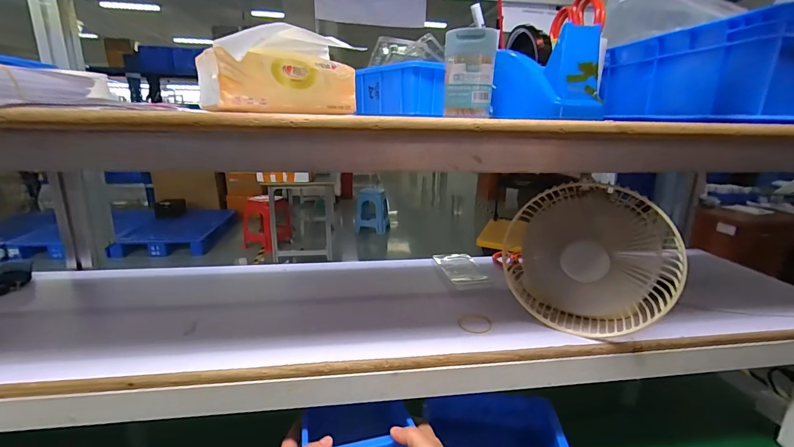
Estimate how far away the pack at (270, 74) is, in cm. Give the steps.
Endpoints: (195, 65), (354, 70)
Real span ≈ 15.4 cm
Span in pixels = √((354 - 195)² + (70 - 65)²) = 159 px
Focal length ≈ 370 px
Distance from the camera = focal length · real span / span in pixels = 370 · 15.4 / 159 = 35.8 cm
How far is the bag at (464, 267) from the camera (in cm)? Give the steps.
Endpoints: (433, 255), (489, 280)
Real span ≈ 11.2 cm
Span in pixels = √((489 - 433)² + (280 - 255)²) = 61 px
Distance from the camera = focal length · real span / span in pixels = 370 · 11.2 / 61 = 67.9 cm
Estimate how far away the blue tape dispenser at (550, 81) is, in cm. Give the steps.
Endpoints: (491, 103), (602, 103)
Real span ≈ 14.9 cm
Span in pixels = 602 - 491 = 111 px
Distance from the camera = focal length · real span / span in pixels = 370 · 14.9 / 111 = 49.7 cm
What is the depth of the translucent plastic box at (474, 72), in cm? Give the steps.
Endpoints: (472, 27), (469, 117)
Real span ≈ 8.7 cm
Span in pixels = √((472 - 469)² + (117 - 27)²) = 90 px
Distance from the camera = focal length · real span / span in pixels = 370 · 8.7 / 90 = 35.8 cm
